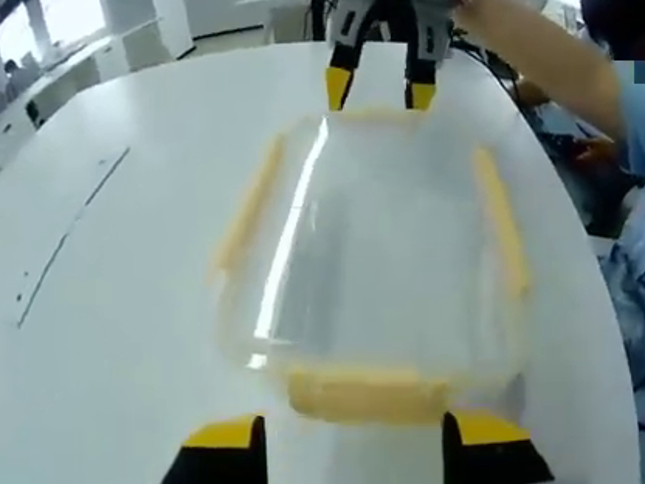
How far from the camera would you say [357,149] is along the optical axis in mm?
349

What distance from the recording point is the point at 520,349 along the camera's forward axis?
18.6 cm

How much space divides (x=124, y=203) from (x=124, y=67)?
123.29 inches

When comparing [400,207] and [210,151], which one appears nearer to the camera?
[400,207]

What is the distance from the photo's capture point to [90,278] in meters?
0.268

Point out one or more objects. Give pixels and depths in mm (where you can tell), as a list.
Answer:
- white table (78,298): 254 mm
- clear storage box (372,244)

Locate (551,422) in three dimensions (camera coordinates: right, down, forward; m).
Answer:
(0.146, 0.115, 0.149)

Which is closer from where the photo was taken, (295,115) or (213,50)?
(295,115)

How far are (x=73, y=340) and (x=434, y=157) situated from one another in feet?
1.326

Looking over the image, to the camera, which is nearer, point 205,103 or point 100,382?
point 100,382

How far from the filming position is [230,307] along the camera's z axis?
9.21 inches

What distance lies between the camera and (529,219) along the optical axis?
10.35 inches

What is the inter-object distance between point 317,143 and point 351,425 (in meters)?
0.293

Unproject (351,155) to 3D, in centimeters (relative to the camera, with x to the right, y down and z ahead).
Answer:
(3.0, -9.2, 34.2)

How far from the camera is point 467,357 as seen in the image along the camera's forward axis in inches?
7.47

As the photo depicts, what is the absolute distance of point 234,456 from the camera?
0.074 m

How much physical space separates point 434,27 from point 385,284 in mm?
226

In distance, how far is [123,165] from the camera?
1.306 ft
